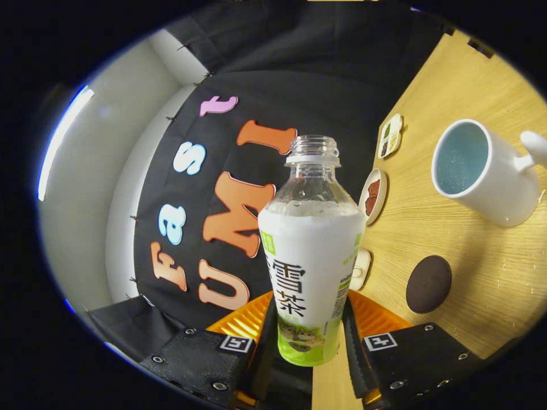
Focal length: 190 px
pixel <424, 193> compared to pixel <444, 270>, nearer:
pixel <444, 270>
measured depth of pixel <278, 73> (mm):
889
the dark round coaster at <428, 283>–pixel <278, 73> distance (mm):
1312
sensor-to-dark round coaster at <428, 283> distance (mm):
179
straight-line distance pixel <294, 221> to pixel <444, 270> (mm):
248
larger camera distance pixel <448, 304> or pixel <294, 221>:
pixel <448, 304>
